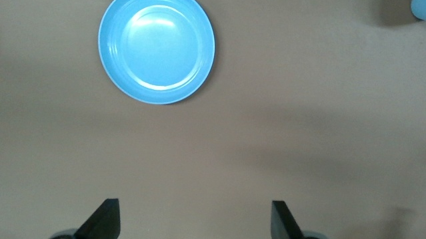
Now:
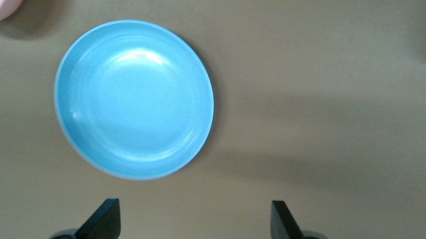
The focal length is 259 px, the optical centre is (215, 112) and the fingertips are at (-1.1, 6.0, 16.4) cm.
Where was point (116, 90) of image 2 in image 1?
[143, 35]
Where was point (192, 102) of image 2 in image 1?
[198, 48]
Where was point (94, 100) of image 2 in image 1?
[126, 40]
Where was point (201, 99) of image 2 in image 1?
[205, 46]
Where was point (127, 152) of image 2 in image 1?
[145, 81]
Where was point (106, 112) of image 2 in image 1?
[133, 50]
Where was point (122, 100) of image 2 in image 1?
[146, 43]
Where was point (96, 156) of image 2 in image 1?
[121, 81]
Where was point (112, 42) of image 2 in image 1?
[143, 0]
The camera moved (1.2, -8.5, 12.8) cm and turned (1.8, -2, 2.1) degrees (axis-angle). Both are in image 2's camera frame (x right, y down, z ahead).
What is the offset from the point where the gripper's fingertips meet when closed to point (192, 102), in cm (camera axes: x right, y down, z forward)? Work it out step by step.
Same point in image 1: (198, 48)
Lens distortion: small
With the camera's turn undone = (198, 48) rotated by (-1.8, 2, -2.1) degrees = (205, 57)
Shift in y = 57 - 102 = -45 px
Pixels from centre = 57 - 112 = -55 px
Depth = (focal length · move down - pixels from centre · move ahead) / shift = (259 · (-8.5) - (-55) · 12.8) / (-45) = (-2201.5 - (-704)) / (-45) = -1497.5 / (-45) = 33.3 cm
Right of the camera = (x - centre x) · depth / focal length = (192 - 215) · 33.3 / 259 = -3.0 cm
Down from the camera = (y - centre y) · depth / focal length = (102 - 112) · 33.3 / 259 = -1.3 cm
From the fingertips = (right, down, depth) - fingertips = (-3.0, -1.3, 33.3) - (-1.1, 6.0, 16.4) = (-1.9, -7.3, 16.9) cm
If I closed now, would that point be between the fingertips? no
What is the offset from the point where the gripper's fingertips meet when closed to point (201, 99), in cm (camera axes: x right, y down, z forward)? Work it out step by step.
Same point in image 1: (205, 46)
Lens distortion: small
With the camera's turn undone = (205, 46) rotated by (-1.8, 2, -2.1) degrees = (212, 55)
Shift in y = 55 - 99 = -44 px
Pixels from centre = 55 - 112 = -57 px
Depth = (focal length · move down - pixels from centre · move ahead) / shift = (259 · (-8.5) - (-57) · 12.8) / (-44) = (-2201.5 - (-729.6)) / (-44) = -1471.9 / (-44) = 33.5 cm
Right of the camera = (x - centre x) · depth / focal length = (201 - 215) · 33.5 / 259 = -1.8 cm
Down from the camera = (y - centre y) · depth / focal length = (99 - 112) · 33.5 / 259 = -1.7 cm
From the fingertips = (right, down, depth) - fingertips = (-1.8, -1.7, 33.5) - (-1.1, 6.0, 16.4) = (-0.7, -7.7, 17.1) cm
If I closed now, would that point be between the fingertips? no
